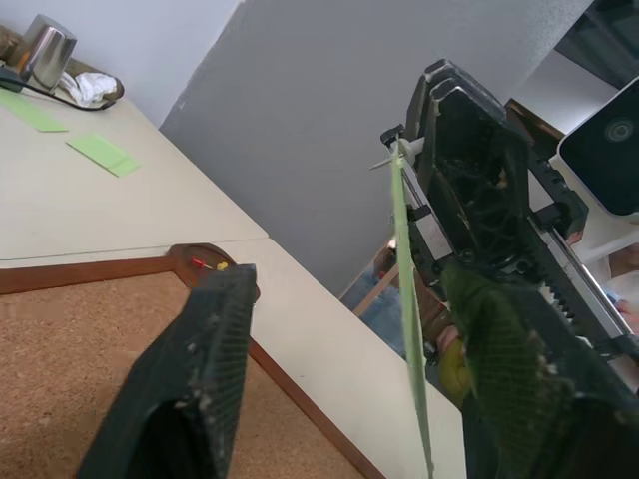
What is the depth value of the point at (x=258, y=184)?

0.880 m

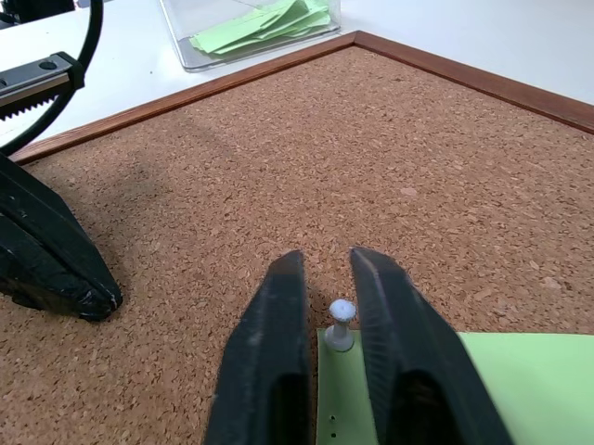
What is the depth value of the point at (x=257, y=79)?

0.230 m

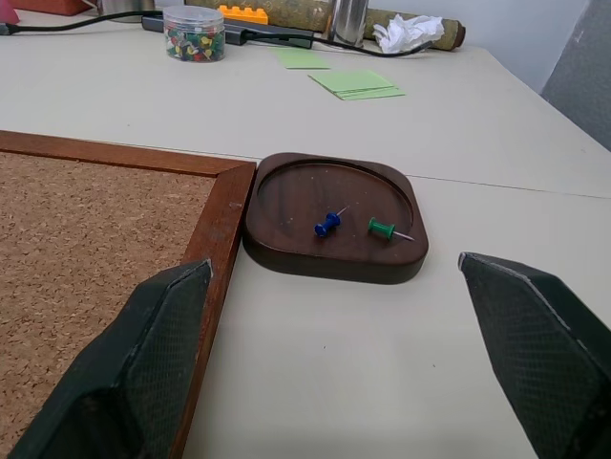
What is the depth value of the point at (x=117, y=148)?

0.219 m

